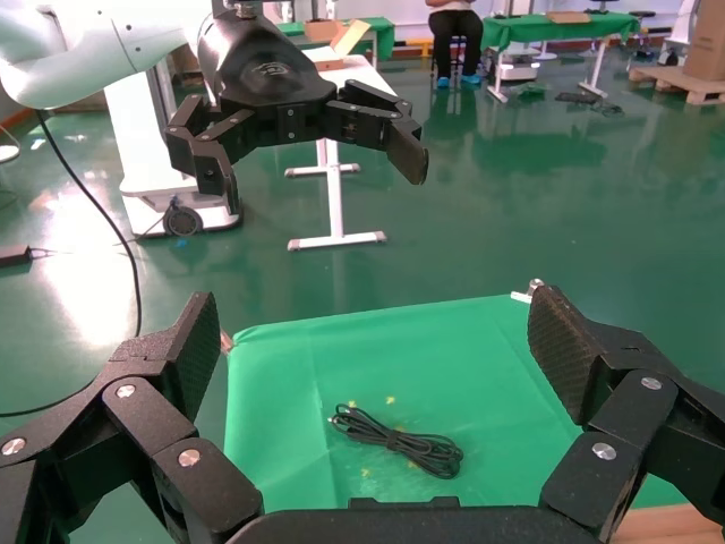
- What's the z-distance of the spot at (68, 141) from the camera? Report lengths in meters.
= 2.65
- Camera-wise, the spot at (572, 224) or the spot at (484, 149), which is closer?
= spot at (572, 224)
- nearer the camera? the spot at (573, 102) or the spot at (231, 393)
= spot at (231, 393)
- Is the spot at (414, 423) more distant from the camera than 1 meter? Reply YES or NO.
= NO
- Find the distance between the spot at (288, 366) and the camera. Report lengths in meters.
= 0.82
